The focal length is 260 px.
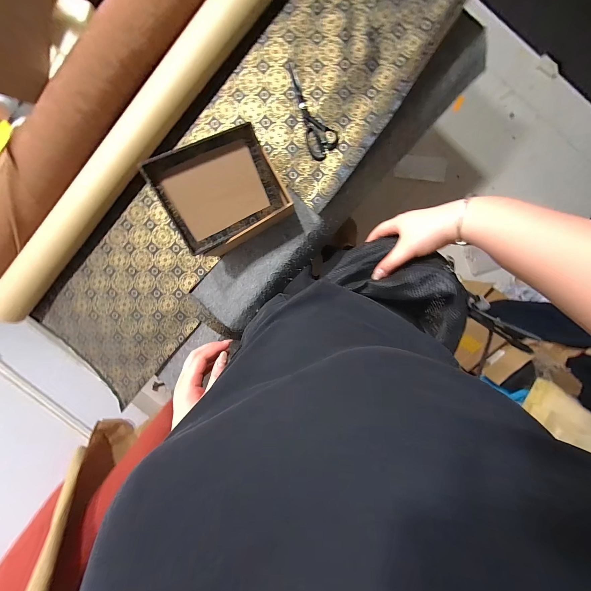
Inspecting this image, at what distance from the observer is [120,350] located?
0.81 meters

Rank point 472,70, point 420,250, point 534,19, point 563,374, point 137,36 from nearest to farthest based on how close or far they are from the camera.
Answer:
point 420,250 → point 137,36 → point 472,70 → point 563,374 → point 534,19

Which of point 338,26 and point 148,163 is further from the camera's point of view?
point 338,26

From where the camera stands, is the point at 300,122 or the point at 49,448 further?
the point at 49,448

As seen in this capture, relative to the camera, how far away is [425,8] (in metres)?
0.62

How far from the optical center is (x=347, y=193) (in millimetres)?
715

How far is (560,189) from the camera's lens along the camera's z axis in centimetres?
134.0

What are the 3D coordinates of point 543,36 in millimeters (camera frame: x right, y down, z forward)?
(1178, -1229, 1228)

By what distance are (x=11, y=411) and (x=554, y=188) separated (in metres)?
2.91

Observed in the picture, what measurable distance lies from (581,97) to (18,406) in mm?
3054

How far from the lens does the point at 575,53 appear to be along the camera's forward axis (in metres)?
1.17

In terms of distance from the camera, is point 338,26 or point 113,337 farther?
point 113,337

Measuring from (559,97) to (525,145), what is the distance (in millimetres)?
241

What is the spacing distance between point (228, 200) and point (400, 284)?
1.546ft

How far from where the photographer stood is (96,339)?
0.81 metres

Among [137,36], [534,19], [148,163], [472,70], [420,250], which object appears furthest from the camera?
[534,19]

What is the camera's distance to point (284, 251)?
28.89 inches

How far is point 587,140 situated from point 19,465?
3167 millimetres

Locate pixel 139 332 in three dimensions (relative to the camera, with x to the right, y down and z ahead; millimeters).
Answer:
(-479, 114, 794)

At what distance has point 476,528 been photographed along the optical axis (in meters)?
0.11

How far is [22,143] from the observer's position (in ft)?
2.02

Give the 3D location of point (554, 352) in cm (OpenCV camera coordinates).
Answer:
(95.7, 21.2, 95.6)

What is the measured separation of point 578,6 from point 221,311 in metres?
1.91
